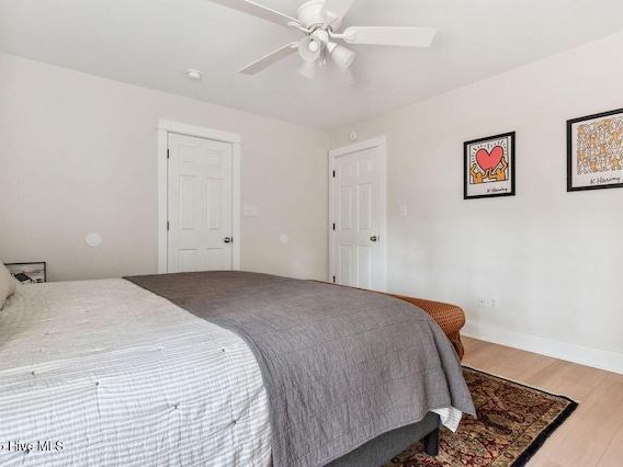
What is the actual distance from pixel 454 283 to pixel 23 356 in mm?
3135

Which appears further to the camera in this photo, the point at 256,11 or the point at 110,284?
the point at 110,284

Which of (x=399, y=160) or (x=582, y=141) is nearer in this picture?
(x=582, y=141)

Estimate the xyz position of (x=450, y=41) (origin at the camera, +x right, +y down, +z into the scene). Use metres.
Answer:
(0.99, -1.37, 2.29)

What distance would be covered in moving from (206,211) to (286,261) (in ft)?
3.85

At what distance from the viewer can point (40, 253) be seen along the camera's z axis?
261 centimetres

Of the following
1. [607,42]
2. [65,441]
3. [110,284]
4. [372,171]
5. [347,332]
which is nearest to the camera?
[65,441]

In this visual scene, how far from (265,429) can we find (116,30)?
263cm

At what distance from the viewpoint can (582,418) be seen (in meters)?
1.67

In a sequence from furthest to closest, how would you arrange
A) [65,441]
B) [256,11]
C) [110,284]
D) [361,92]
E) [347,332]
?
1. [361,92]
2. [110,284]
3. [256,11]
4. [347,332]
5. [65,441]

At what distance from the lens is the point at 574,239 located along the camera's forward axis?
2.41 metres

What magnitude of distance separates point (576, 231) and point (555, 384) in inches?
44.2

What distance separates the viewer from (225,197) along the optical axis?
3.57m

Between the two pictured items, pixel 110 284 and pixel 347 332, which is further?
pixel 110 284

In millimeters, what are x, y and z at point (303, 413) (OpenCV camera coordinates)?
(-22, 485, 866)

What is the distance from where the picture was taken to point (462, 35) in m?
2.24

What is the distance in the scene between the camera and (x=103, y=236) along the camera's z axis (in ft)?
9.45

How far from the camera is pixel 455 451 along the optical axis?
142 centimetres

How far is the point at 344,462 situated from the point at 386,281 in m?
2.80

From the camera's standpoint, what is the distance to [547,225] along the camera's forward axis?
100 inches

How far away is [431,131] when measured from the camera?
3300 mm

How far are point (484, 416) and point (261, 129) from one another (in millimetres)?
3425

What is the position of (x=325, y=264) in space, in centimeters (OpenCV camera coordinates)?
(19, 43, 444)
